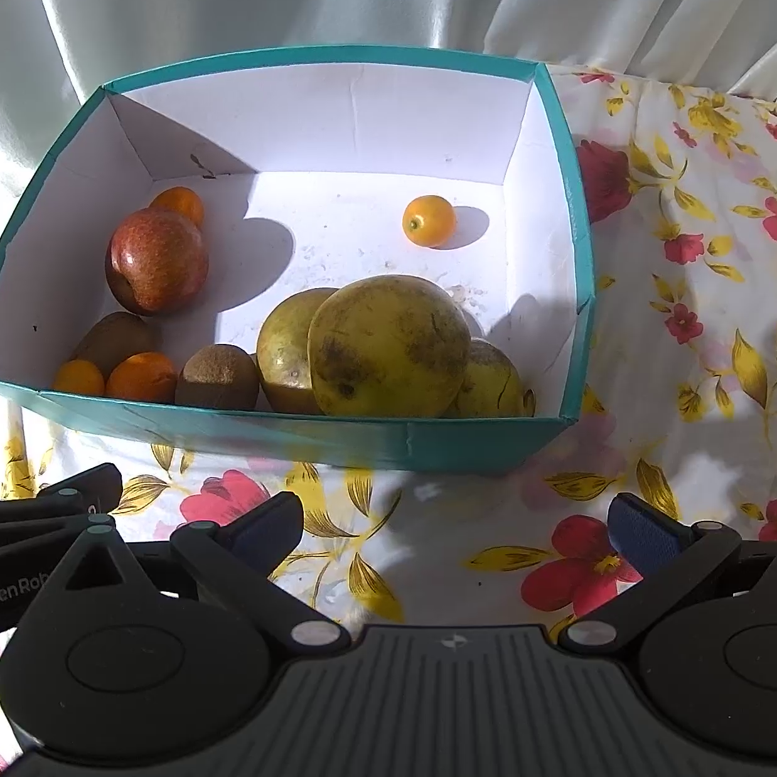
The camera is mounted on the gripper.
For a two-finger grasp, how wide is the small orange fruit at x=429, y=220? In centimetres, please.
Somewhere near 3.2cm.
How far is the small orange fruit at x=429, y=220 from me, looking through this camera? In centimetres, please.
About 26.6cm.
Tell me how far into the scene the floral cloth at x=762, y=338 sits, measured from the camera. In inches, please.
11.6in, roughly.
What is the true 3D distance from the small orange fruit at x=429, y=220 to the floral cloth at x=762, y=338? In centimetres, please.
Around 25.4cm.
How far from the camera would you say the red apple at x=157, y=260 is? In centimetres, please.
21.1cm, roughly.
